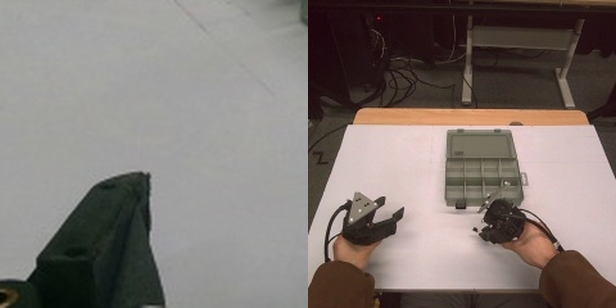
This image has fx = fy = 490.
nearest pick (pixel (x=150, y=112), pixel (x=100, y=35)) ... Pixel (x=150, y=112)
camera-to-pixel (x=91, y=119) distance ... 22.8 centimeters
distance from camera to pixel (x=14, y=254) ... 17.7 centimeters
pixel (x=207, y=254) observed depth ... 16.7 centimeters
camera depth of pixel (x=35, y=184) ... 20.1 centimeters
